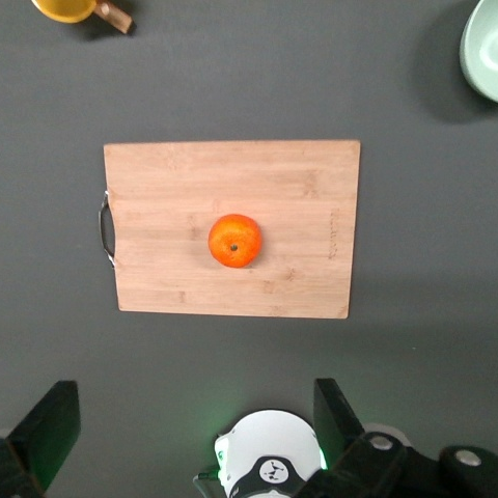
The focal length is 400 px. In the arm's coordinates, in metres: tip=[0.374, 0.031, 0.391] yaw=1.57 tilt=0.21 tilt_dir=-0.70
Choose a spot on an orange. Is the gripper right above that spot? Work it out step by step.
Orange: pixel (234, 236)
Where the gripper would land: (251, 237)
Gap right in the picture ≈ -0.019 m
Gap up in the picture ≈ 0.002 m
Picture right, in the arm's axes = (cos(yaw), sin(yaw)) = (cos(1.57), sin(1.57)) = (0.001, 1.000)
Picture up, in the arm's axes = (-sin(yaw), cos(yaw)) = (-1.000, 0.001)
Move = gap right * picture right + gap up * picture up = -0.019 * (0.001, 1.000) + 0.002 * (-1.000, 0.001) = (-0.002, -0.019) m
Target = tip + move = (0.374, 0.031) + (-0.002, -0.019) = (0.372, 0.012) m
Distance to move = sqrt((-0.002)^2 + (-0.019)^2) = 0.019 m
Lined up (within 0.02 m)? 0.019 < 0.02, so yes
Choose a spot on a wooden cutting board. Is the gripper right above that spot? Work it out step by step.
Wooden cutting board: pixel (170, 191)
Where the gripper would land: (251, 237)
Gap right in the picture ≈ -0.110 m
Gap up in the picture ≈ 0.052 m
Picture right, in the arm's axes = (cos(yaw), sin(yaw)) = (cos(1.57), sin(1.57)) = (0.001, 1.000)
Picture up, in the arm's axes = (-sin(yaw), cos(yaw)) = (-1.000, 0.001)
Move = gap right * picture right + gap up * picture up = -0.110 * (0.001, 1.000) + 0.052 * (-1.000, 0.001) = (-0.052, -0.110) m
Target = tip + move = (0.374, 0.031) + (-0.052, -0.110) = (0.322, -0.079) m
Distance to move = sqrt((-0.052)^2 + (-0.110)^2) = 0.122 m
Lined up (within 0.02 m)? 0.122 >= 0.02, so no
